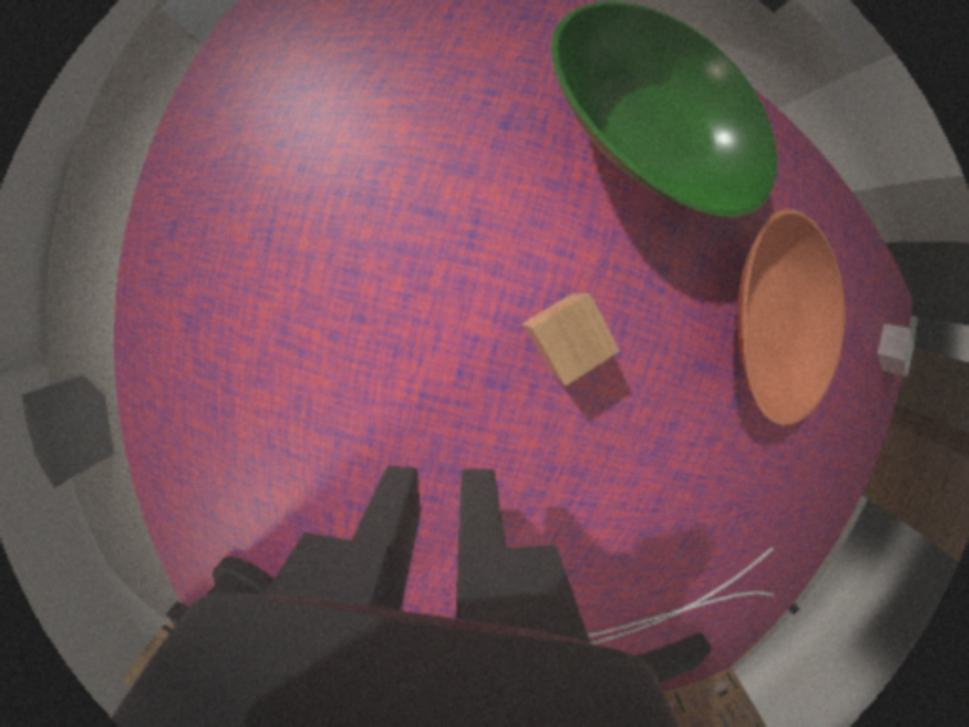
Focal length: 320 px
After going 1 cm forward, am I still short of the cube near (572, 337)?
Answer:
Yes
How should the TCP move, along its own three axes, to reach the bowl near (790, 317)?
Answer:
23.6 cm right / 7.0 cm up / 4.7 cm forward
What is the depth gap between the gripper fingertips and the bowl near (667, 106), along the approach direction only?
Answer:
About 4.8 cm
Which way and how far, on each of its three axes, should the hand travel to reach the spot at (648, 269)?
Answer:
10.6 cm right / 8.7 cm up / 5.4 cm forward
Teleop check — nudging the hand 2.8 cm forward, would it still be short of the spot at (237, 177)?
Answer:
Yes
Is the bowl near (667, 106) on the gripper's right or left side?
Answer:
Right
Is the cube near (572, 337) to the gripper's left or to its right?
Answer:
Right
